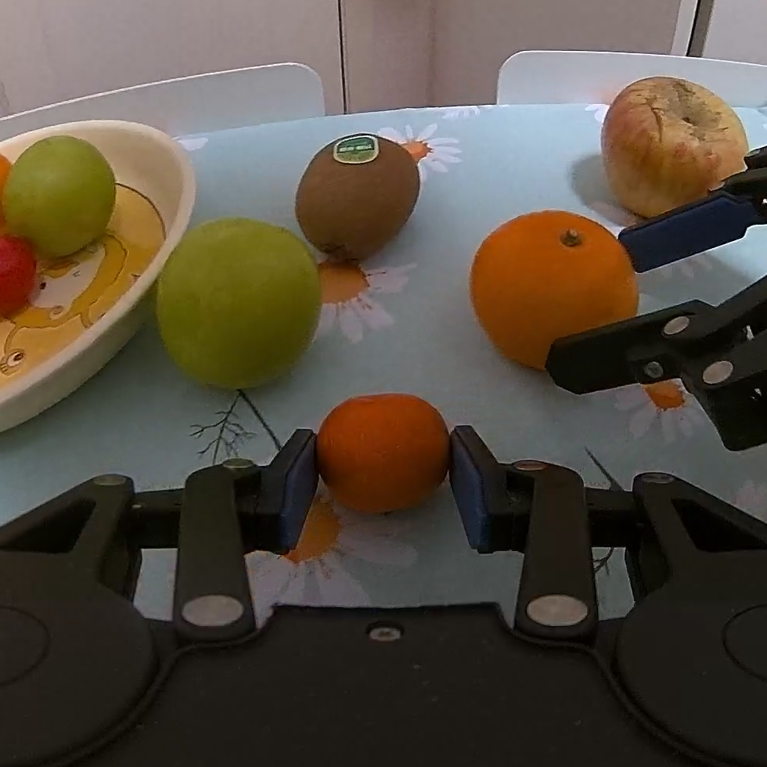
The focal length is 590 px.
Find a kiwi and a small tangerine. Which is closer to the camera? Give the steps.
Kiwi: at (358, 196), depth ~ 22.0 cm
Small tangerine: at (383, 451), depth ~ 13.5 cm
Compare the depths: 13.5 < 22.0
Closer: small tangerine
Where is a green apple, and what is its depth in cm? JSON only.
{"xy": [237, 303], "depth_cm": 16.4}
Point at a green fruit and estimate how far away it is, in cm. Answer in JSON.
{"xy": [59, 196], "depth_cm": 20.7}
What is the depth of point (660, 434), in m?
0.17
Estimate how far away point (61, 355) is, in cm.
15.6
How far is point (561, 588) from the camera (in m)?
0.07
